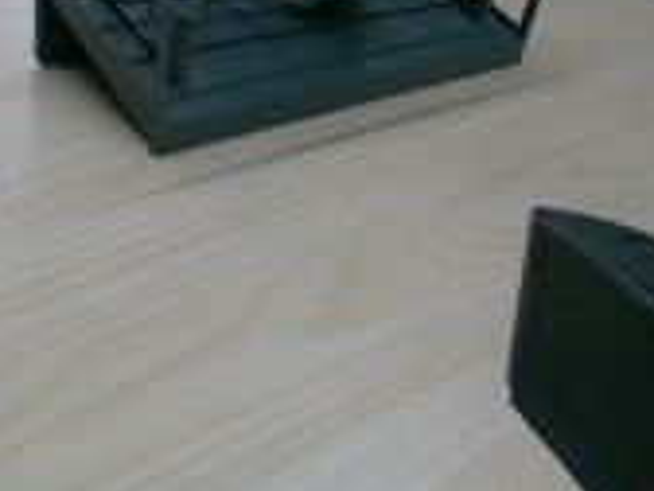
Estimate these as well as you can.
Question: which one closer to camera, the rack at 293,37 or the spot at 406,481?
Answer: The spot at 406,481.

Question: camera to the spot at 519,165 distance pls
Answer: 36.0 cm.

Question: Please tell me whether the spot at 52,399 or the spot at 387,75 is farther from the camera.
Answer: The spot at 387,75.

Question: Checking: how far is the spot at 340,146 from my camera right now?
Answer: 34.4 cm.

